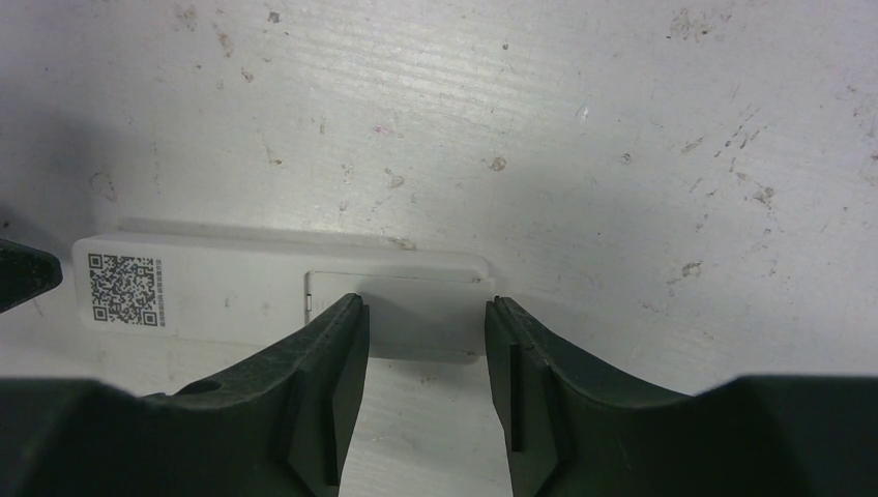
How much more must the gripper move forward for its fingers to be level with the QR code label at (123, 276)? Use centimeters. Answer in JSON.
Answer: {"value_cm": 1.2}
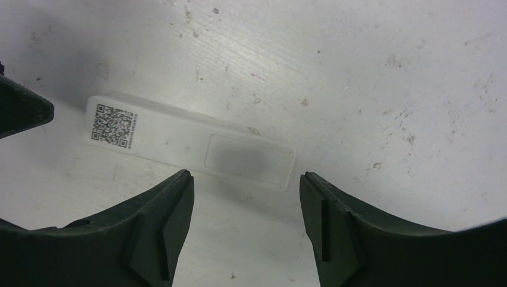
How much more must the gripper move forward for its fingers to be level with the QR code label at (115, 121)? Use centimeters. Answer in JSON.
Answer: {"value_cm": 4.4}
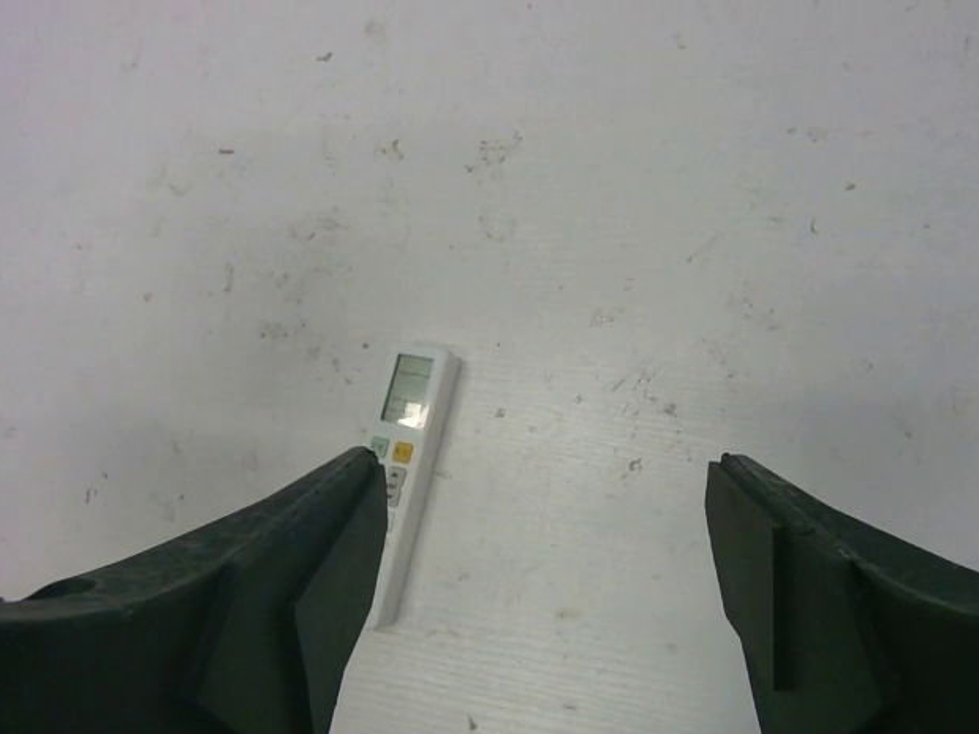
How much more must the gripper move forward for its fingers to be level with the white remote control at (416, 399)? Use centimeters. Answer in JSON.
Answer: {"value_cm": 14.9}
